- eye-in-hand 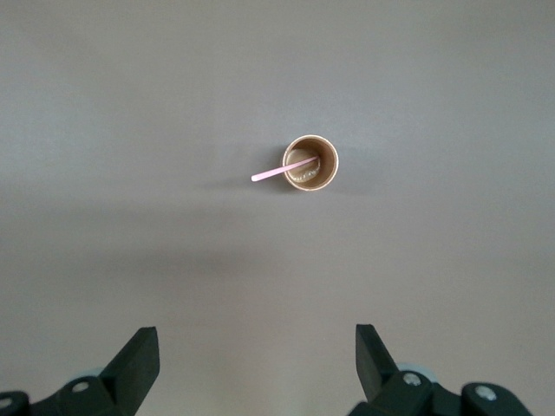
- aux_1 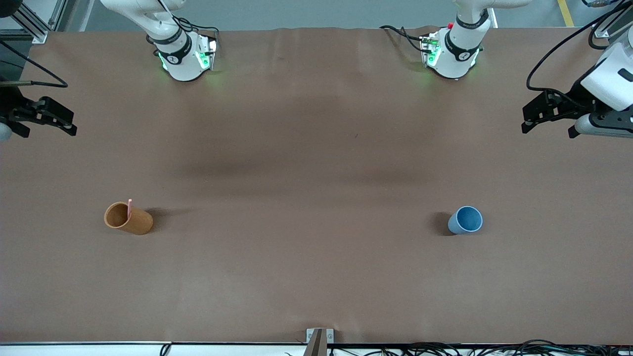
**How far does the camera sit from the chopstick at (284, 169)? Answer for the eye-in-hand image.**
The chopstick at (284, 169) sits about 48.0 cm away.

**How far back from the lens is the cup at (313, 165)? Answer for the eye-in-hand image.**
I'd say 57.6 cm.

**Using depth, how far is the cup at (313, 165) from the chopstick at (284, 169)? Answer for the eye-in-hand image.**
About 11.0 cm apart.

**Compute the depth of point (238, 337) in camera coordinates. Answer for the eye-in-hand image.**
63.3 cm from the camera.

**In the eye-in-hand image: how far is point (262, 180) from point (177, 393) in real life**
I get 44.6 cm.

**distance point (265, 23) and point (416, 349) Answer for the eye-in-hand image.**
About 65.4 cm.

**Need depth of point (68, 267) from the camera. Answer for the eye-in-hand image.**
Point (68, 267) sits about 60.6 cm away.

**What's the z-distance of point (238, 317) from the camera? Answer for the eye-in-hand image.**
It's about 62.7 cm away.

